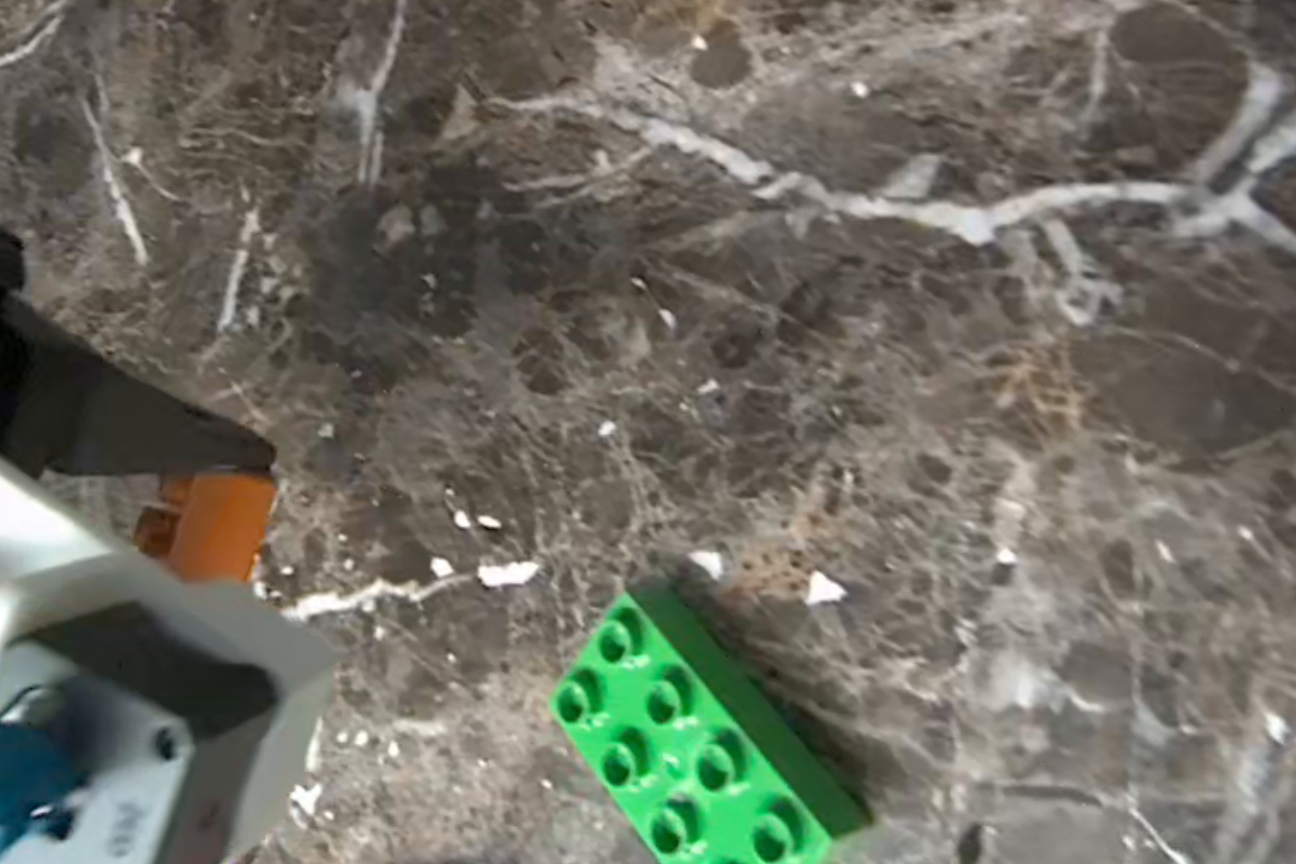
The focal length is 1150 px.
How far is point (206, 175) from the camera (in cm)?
39.8
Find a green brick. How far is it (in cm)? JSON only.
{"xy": [704, 767], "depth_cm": 22.9}
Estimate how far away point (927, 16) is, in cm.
25.4
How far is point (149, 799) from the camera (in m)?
0.153
